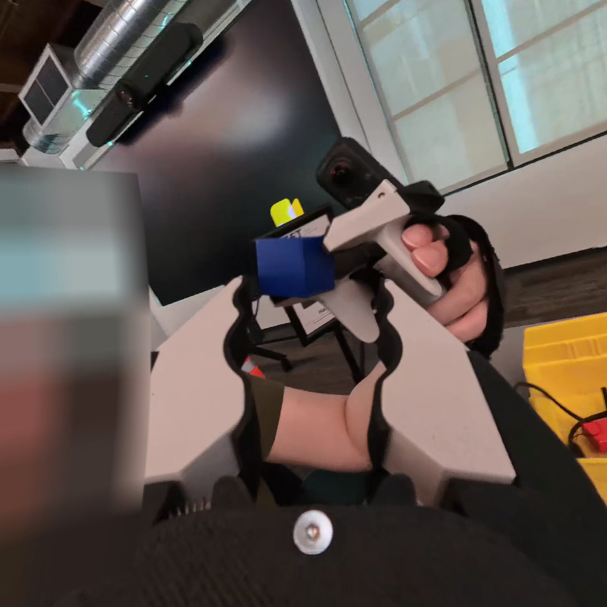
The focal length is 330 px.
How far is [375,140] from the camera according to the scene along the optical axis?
2611mm

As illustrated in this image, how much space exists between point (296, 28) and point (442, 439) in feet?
5.107

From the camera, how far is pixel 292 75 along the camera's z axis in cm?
128.6

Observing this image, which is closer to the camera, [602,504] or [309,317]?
[602,504]

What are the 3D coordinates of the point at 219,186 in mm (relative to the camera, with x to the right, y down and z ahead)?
(-417, -588, 1668)

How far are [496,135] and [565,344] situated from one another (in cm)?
250.8

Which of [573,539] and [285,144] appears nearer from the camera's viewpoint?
[573,539]

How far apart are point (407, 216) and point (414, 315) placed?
0.296 feet

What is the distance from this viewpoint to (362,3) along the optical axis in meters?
2.343

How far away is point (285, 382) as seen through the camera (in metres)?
2.499

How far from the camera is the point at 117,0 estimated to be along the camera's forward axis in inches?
89.79

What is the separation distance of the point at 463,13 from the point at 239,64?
1.785 metres

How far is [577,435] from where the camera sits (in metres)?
0.344

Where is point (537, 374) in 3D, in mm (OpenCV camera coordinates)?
(303, 91, 410)

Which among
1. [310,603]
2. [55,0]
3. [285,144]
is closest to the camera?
[310,603]

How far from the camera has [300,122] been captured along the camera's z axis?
134.9 centimetres

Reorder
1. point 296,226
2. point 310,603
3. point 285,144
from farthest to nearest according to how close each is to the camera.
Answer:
point 285,144 > point 296,226 > point 310,603

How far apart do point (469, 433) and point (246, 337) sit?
0.070 meters

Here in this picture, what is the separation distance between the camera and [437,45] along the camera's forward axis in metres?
2.247

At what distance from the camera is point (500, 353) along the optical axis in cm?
55.3

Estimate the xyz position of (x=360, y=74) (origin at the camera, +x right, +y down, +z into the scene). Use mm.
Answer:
(442, -1743, 2471)

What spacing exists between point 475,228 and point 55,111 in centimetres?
372.0

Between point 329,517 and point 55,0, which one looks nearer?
point 329,517
